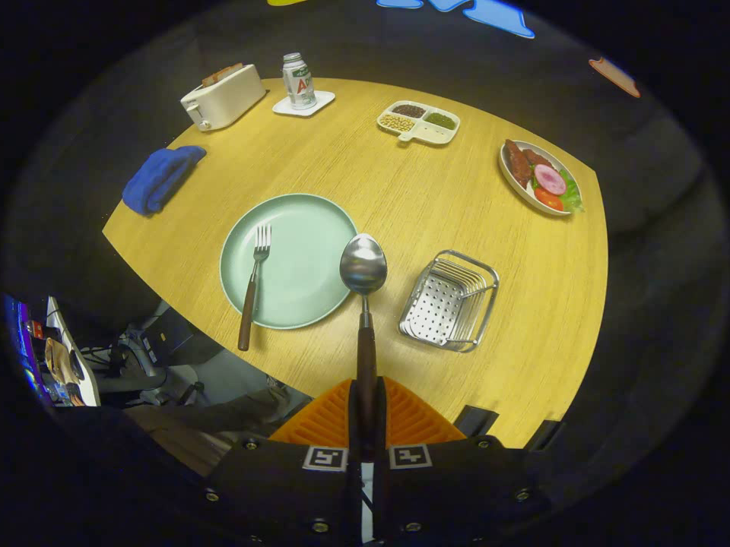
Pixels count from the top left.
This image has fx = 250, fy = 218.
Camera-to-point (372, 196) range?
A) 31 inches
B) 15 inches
B
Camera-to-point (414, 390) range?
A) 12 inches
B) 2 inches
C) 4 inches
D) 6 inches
A
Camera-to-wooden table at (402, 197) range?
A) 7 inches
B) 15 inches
B
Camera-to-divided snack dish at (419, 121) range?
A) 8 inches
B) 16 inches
B
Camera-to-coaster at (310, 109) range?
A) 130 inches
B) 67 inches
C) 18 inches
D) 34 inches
C
